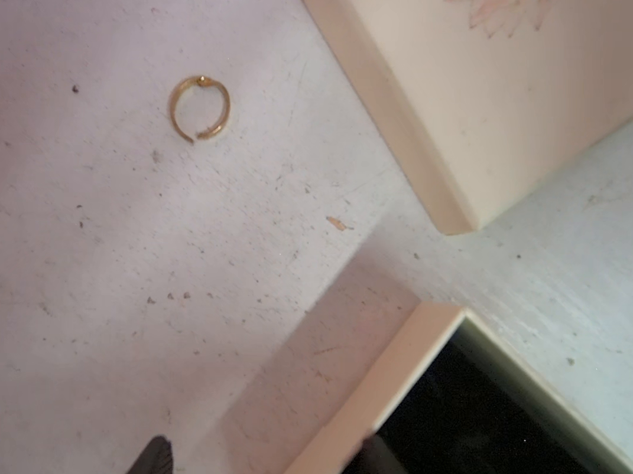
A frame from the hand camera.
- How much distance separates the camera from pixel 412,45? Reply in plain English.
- Roughly 11.3 centimetres from the viewpoint.
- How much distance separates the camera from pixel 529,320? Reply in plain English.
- 13.8 centimetres, roughly.
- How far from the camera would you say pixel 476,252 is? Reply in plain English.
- 13.6 centimetres from the camera.
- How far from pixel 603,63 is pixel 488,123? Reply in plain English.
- About 3.6 centimetres apart.
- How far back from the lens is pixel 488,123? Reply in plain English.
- It's 11.6 centimetres away.
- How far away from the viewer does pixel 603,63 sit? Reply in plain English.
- Looks like 12.2 centimetres.
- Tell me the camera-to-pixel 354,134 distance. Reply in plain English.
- It's 13.1 centimetres away.
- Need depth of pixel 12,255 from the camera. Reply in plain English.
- About 11.1 centimetres.
